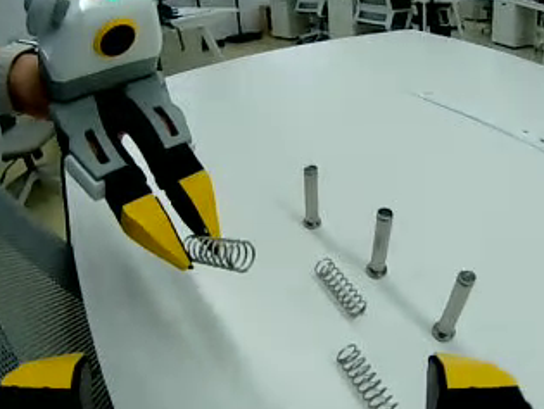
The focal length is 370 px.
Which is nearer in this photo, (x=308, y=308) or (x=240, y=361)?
(x=240, y=361)

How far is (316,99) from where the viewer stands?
1.972ft

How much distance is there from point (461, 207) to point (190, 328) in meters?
0.281

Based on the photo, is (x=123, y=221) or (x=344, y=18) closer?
(x=123, y=221)

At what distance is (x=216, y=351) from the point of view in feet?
0.776

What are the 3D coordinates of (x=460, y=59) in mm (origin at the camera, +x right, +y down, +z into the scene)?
(493, -372, 805)

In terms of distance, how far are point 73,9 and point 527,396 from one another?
36.6cm

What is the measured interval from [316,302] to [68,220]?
1.058ft

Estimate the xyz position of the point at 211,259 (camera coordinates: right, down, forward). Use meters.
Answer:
(-0.033, 0.030, 0.196)

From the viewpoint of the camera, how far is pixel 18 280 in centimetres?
26.6

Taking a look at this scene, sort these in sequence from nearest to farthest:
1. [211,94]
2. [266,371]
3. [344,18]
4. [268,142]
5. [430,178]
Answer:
[266,371] < [430,178] < [268,142] < [211,94] < [344,18]

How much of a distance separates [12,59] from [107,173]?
0.470 feet

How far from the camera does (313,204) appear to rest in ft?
1.058

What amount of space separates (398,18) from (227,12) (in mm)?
2003

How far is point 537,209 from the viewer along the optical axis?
0.320 metres

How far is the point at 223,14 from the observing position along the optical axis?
212.0 centimetres

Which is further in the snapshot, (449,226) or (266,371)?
(449,226)

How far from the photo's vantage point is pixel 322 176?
0.403 metres

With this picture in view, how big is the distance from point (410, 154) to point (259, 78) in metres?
0.407

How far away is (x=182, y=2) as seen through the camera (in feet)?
13.179

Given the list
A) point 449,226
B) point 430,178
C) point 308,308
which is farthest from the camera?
point 430,178

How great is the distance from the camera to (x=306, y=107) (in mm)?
573

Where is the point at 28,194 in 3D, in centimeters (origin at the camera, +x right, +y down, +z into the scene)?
(-141.1, -4.8, 178.0)
